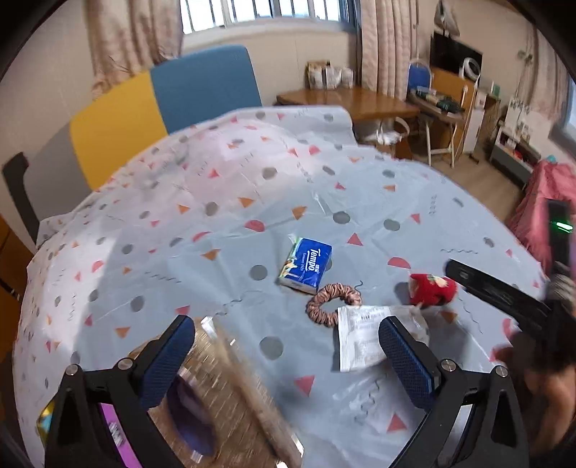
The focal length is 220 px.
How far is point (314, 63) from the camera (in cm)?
89.4
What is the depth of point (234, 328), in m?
0.280
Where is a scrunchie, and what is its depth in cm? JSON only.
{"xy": [332, 304], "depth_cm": 29.4}
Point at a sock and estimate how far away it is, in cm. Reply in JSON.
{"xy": [431, 288], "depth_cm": 24.3}
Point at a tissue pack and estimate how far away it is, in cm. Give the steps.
Location: (306, 266)
Endpoints: (295, 289), (315, 241)
Span in the image = √((315 − 295)² + (289 − 241)²) = 52 px
Actual span ≈ 7.7 cm
Depth = focal length × actual span / span in the image = 220 × 7.7 / 52 = 32.6 cm
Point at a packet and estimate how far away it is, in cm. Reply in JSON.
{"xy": [363, 336], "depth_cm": 23.7}
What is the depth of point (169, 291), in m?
0.321
